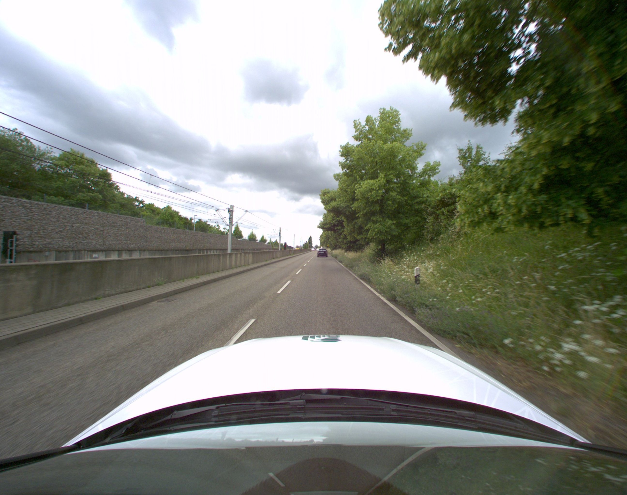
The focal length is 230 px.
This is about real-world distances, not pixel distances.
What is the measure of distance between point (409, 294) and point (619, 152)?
3741 mm

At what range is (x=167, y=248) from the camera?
76.5 feet

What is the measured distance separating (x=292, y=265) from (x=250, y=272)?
675 centimetres

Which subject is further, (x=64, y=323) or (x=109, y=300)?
(x=109, y=300)

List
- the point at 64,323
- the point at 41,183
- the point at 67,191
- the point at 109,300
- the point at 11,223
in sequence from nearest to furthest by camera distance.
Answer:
the point at 64,323, the point at 109,300, the point at 11,223, the point at 67,191, the point at 41,183

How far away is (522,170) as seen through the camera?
3.34 meters

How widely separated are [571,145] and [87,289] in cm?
987

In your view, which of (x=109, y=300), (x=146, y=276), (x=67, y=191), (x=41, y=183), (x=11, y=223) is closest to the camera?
(x=109, y=300)

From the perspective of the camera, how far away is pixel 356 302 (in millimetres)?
6491

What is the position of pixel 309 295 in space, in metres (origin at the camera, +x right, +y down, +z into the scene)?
(-0.26, 1.58, 7.52)

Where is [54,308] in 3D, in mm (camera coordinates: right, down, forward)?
(-5851, 1362, 5204)

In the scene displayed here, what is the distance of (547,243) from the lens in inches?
247

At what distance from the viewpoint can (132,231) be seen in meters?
19.2

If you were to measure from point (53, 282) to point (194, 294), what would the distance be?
3.35 meters

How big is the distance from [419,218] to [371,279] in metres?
7.71

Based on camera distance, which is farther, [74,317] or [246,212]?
[246,212]

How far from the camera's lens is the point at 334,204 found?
1539 centimetres

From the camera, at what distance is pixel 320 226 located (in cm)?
3038

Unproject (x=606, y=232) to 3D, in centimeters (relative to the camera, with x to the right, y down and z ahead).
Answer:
(676, -31, 549)

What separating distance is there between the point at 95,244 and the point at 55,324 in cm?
1556

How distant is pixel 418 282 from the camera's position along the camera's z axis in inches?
245

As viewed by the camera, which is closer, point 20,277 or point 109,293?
point 20,277

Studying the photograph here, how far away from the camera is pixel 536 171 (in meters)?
3.05
